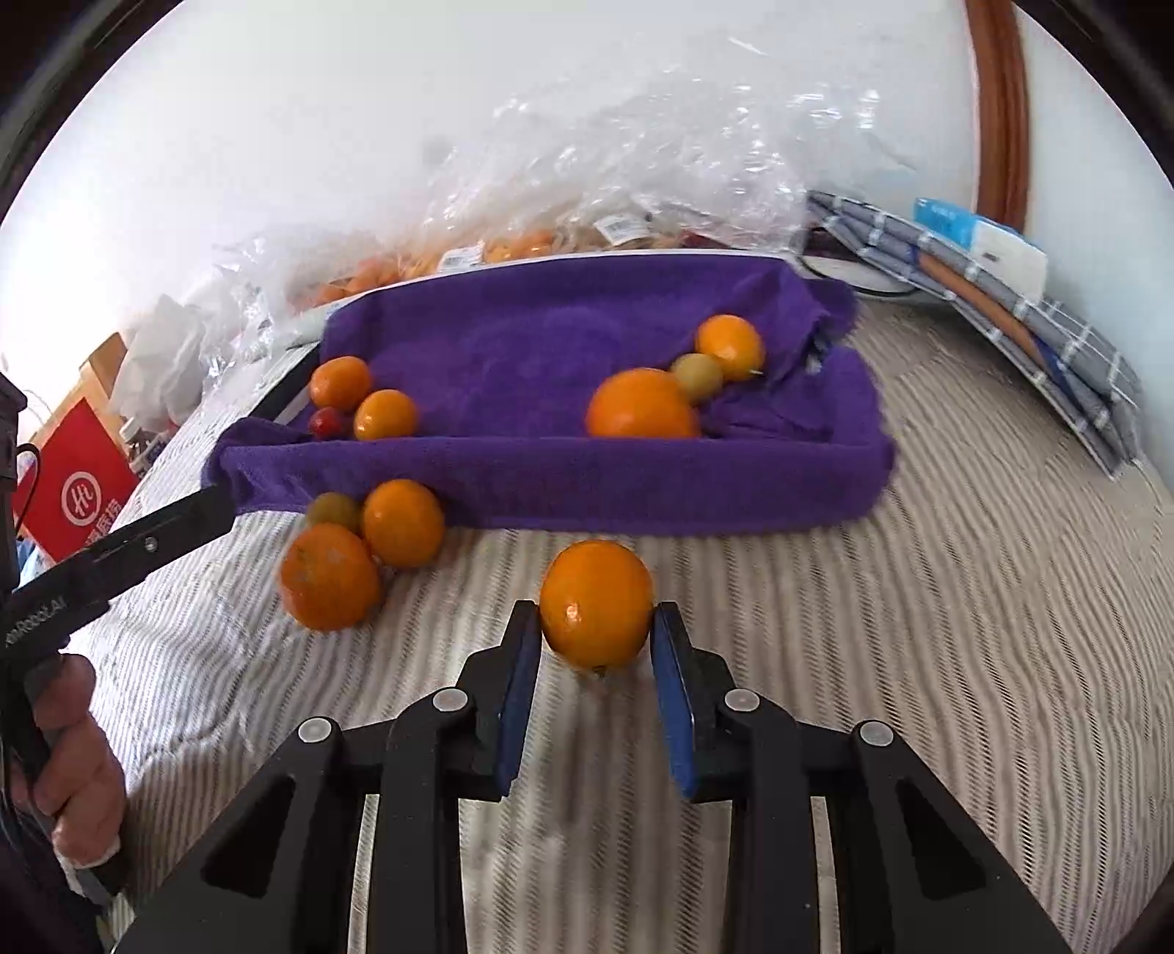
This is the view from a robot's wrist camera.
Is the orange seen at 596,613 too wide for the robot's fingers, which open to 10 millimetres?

Yep

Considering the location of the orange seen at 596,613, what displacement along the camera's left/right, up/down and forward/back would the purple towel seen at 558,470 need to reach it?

13 millimetres to the right, 37 millimetres down, 44 millimetres back

